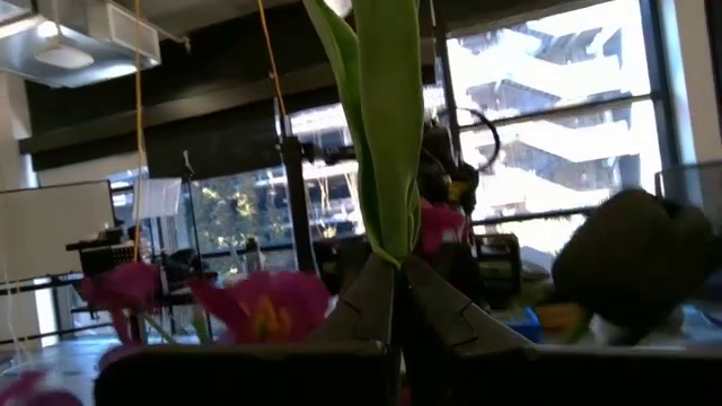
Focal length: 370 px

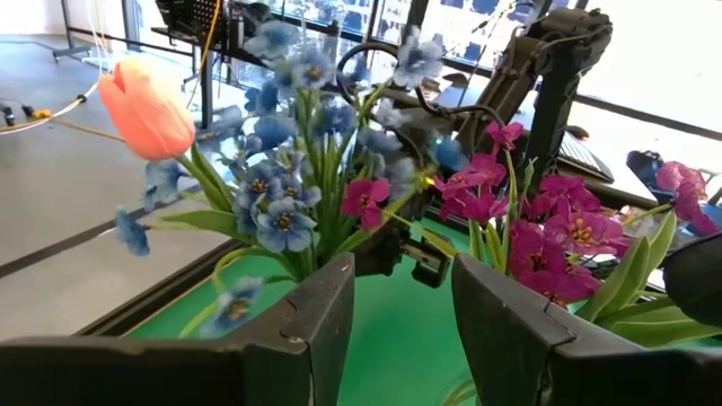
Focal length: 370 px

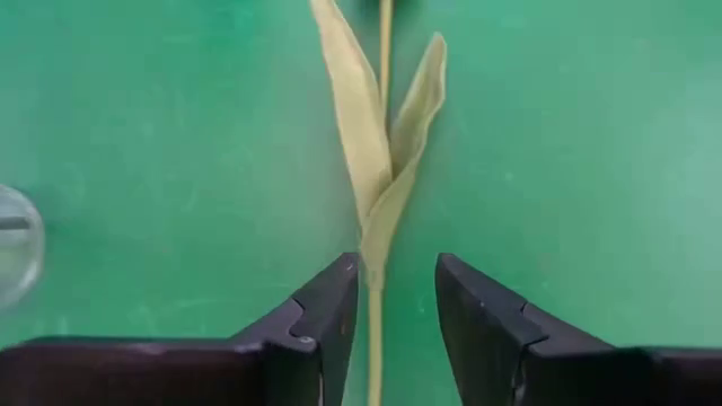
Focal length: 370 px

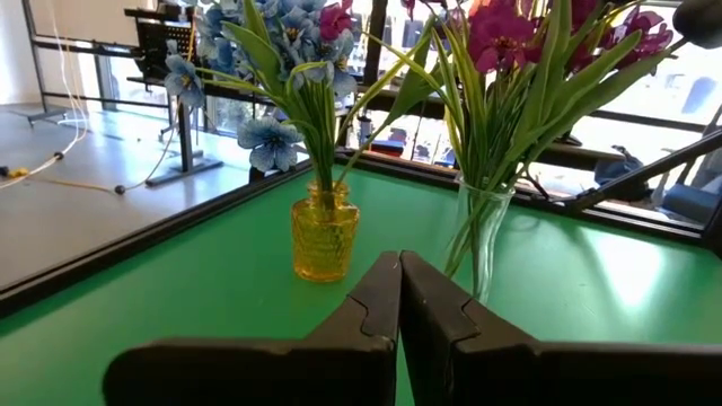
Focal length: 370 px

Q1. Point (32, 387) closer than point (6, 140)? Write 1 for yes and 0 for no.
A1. 1

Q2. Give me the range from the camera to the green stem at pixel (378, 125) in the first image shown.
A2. 0.10 m from the camera.

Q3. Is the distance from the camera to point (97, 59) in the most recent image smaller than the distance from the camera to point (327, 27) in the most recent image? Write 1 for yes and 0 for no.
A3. 0

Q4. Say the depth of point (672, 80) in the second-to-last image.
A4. It's about 0.15 m away.

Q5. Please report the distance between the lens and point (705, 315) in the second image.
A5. Around 0.14 m.

